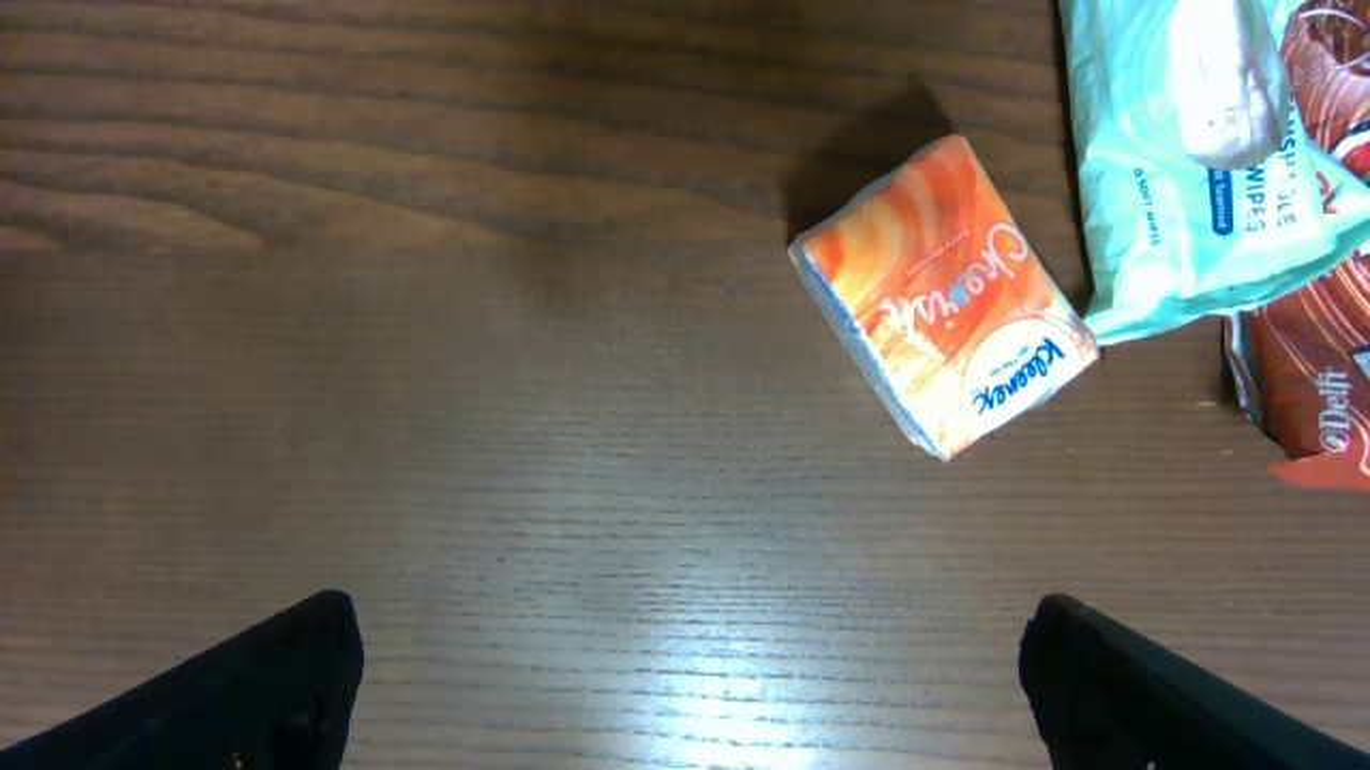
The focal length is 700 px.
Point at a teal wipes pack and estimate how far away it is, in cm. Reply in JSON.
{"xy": [1210, 238], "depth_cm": 17.9}
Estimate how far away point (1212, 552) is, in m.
0.22
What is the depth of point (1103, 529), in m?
0.22
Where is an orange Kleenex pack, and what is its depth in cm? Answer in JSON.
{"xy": [968, 341], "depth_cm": 18.1}
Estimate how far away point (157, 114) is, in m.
0.20
